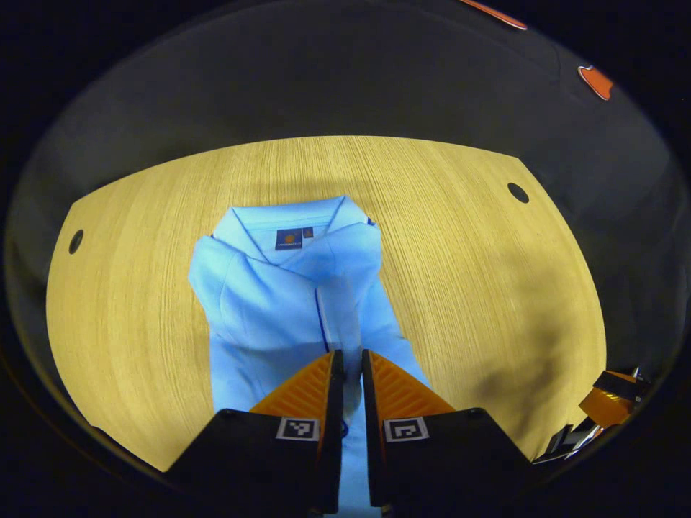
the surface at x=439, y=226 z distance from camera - 25.2 centimeters
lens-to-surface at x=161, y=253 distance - 21.6 centimeters
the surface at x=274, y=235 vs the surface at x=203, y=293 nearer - the surface at x=203, y=293
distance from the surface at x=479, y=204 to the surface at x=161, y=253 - 42.2 centimeters
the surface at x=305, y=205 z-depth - 24.4 centimeters
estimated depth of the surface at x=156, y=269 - 20.7 centimeters
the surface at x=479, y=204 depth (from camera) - 27.4 centimeters
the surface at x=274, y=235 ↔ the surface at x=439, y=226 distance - 18.5 centimeters
